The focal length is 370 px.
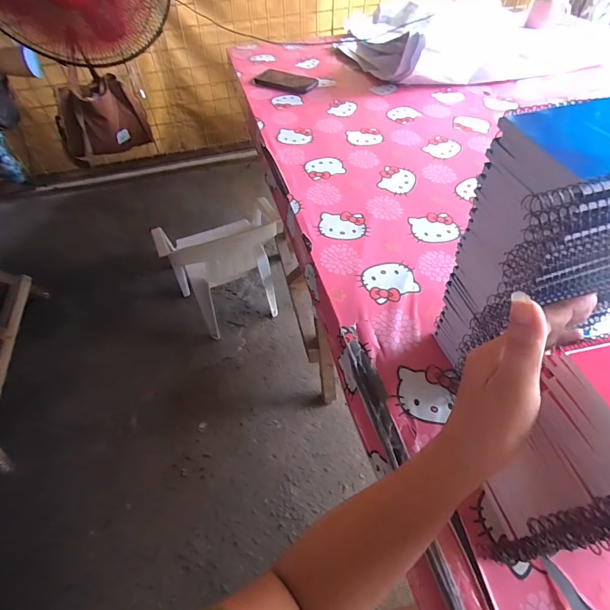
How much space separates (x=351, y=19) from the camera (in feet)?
4.09

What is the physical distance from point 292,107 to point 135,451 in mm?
1204

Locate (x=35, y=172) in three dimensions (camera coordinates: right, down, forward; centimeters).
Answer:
(-94.9, -46.7, 128.8)

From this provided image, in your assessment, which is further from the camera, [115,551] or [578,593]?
[115,551]

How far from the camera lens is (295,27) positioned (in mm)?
1246

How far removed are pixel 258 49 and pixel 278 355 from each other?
1066 millimetres

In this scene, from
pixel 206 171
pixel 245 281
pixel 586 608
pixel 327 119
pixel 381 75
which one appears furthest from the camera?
pixel 245 281

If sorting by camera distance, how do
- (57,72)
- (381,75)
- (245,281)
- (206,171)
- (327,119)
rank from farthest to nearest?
(245,281) > (206,171) > (57,72) > (381,75) > (327,119)

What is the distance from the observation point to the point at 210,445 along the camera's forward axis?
48.62 inches

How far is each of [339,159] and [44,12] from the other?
94.4cm

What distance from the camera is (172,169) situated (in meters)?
1.50

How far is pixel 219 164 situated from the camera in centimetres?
148.0

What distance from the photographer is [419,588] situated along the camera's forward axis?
370 millimetres

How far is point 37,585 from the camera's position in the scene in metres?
1.03

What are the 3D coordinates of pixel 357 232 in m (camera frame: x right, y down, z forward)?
(0.088, -0.121, 0.610)

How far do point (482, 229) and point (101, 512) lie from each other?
4.452ft

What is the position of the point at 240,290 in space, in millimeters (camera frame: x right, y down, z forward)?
(-298, -66, 1684)

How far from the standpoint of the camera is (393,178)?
70.7 cm

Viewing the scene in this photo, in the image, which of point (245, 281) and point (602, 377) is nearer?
point (602, 377)

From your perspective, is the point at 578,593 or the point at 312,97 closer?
the point at 578,593

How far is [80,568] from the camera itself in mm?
1098

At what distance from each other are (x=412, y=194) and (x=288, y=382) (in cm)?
93.6

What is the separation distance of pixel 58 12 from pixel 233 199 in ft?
2.48
